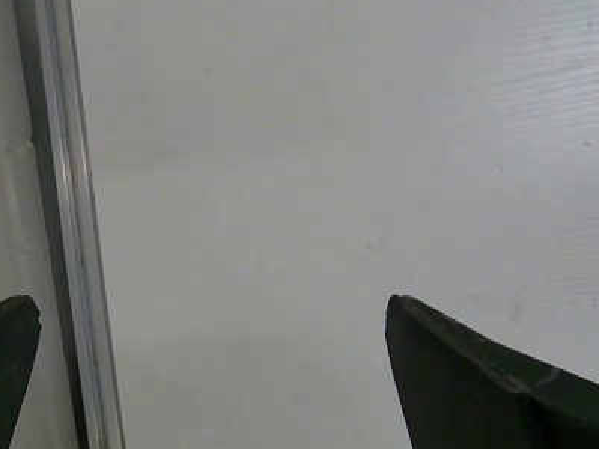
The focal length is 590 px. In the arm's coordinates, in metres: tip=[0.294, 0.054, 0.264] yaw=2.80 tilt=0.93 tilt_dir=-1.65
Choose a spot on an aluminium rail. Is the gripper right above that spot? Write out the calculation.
Aluminium rail: pixel (68, 252)
Spot straight below the gripper: (348, 266)
Gap right in the picture ≈ -0.233 m
Gap up in the picture ≈ 0.010 m
Picture right, in the arm's axes = (cos(yaw), sin(yaw)) = (cos(2.80), sin(2.80)) = (-0.942, 0.335)
Picture up, in the arm's axes = (-sin(yaw), cos(yaw)) = (-0.335, -0.942)
Move = gap right · picture right + gap up · picture up = -0.233 · (-0.942, 0.335) + 0.010 · (-0.335, -0.942) = (0.216, -0.087) m
New position = tip + move = (0.294, 0.054) + (0.216, -0.087) = (0.510, -0.033) m
Length of the move = √(0.216² + (-0.087)²) = 0.233 m
Lined up (within 0.02 m)? 0.233 ≥ 0.02, so no
